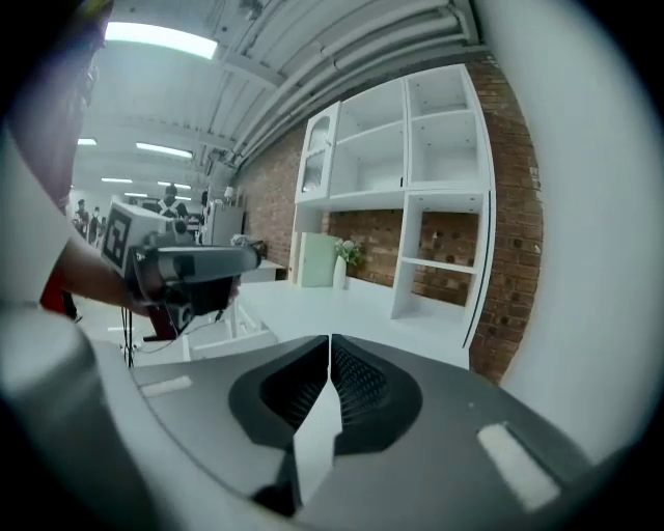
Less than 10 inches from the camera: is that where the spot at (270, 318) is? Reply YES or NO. NO
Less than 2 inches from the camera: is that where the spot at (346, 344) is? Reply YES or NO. NO
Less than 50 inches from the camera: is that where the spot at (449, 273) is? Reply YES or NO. YES
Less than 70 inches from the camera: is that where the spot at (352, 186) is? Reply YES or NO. YES
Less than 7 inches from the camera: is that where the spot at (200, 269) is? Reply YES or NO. YES
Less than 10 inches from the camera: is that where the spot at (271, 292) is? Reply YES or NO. NO
